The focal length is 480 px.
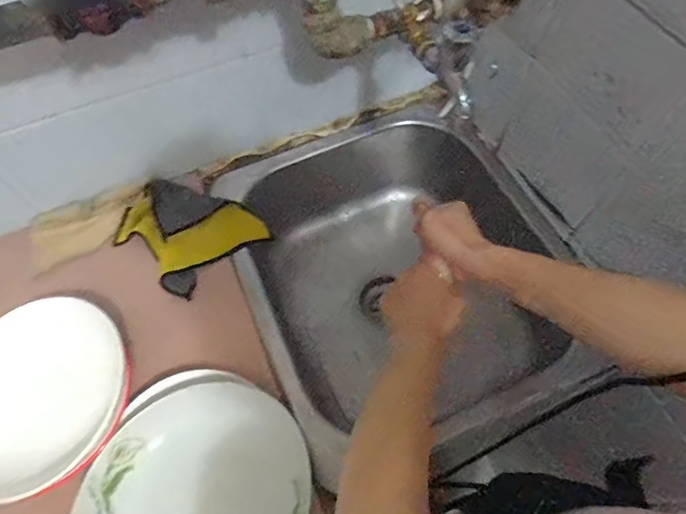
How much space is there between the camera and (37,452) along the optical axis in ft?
1.366

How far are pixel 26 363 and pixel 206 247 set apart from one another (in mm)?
218

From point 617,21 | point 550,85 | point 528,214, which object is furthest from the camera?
point 528,214

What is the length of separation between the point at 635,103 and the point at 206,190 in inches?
18.64

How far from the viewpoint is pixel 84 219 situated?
587 mm

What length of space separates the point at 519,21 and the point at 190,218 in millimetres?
429

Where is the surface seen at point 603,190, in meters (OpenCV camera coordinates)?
(0.267, -0.068, 0.496)

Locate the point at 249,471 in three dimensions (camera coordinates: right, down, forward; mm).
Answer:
(-82, 188, 422)

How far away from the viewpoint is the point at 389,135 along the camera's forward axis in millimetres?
677

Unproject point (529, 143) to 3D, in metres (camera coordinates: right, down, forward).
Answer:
(0.218, -0.133, 0.563)

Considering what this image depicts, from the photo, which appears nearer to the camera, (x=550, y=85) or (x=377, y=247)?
(x=550, y=85)

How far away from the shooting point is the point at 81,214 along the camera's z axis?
0.587 metres

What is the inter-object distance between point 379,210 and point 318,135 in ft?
0.563

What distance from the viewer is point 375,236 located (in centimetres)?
77.0

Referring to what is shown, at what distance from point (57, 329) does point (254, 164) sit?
0.301 meters

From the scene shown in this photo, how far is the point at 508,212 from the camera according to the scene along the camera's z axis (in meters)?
0.602

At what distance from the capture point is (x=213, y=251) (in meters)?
0.582

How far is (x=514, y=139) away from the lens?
1.901ft

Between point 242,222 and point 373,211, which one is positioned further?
point 373,211

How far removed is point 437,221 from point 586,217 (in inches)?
6.92

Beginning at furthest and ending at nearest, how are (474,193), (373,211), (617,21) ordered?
(373,211) > (474,193) > (617,21)

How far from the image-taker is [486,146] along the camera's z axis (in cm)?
62.2

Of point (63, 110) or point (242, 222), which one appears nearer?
point (63, 110)
